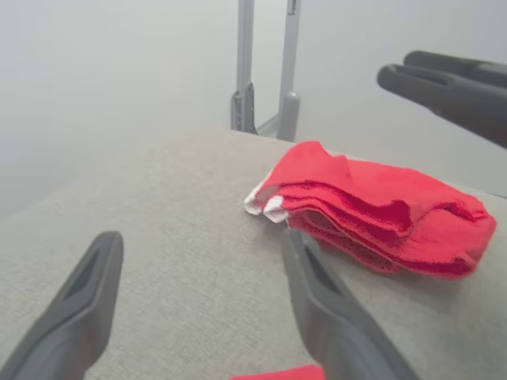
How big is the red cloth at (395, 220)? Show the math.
Physical span ≈ 16.7 cm
Edges: (276, 165), (479, 259)
Span in pixels = √((479 - 276)² + (259 - 165)²) = 224 px
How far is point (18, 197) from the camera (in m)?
0.672
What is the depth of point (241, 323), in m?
0.257
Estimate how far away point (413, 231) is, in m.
0.278
